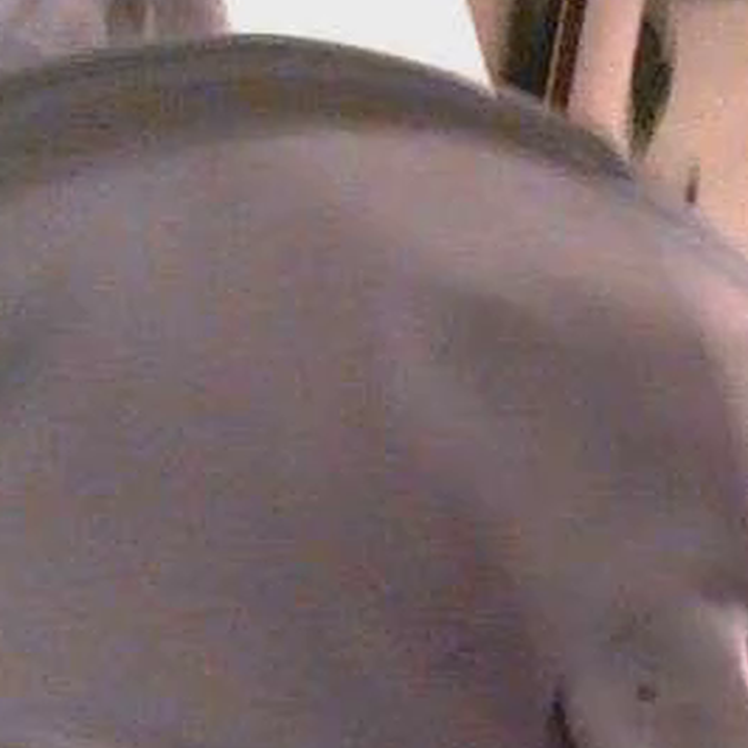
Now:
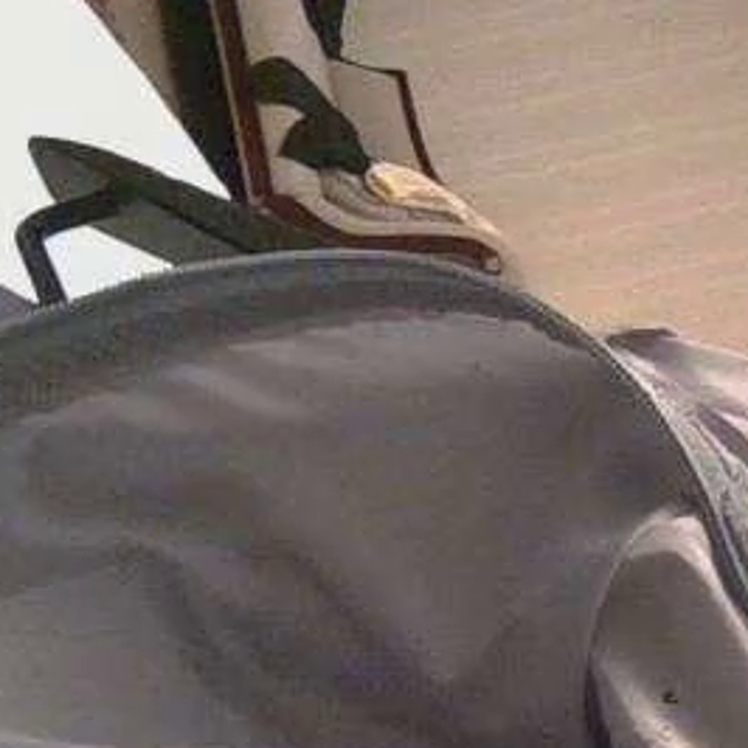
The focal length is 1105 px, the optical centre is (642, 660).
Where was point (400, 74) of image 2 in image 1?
[690, 193]
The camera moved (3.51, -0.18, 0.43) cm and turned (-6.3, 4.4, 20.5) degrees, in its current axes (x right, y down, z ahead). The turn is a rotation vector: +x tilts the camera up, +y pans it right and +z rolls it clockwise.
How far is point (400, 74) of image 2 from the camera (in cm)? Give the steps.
In image 1: (690, 193)
Lens distortion: too large to triangulate
Depth ~ 386.6 cm
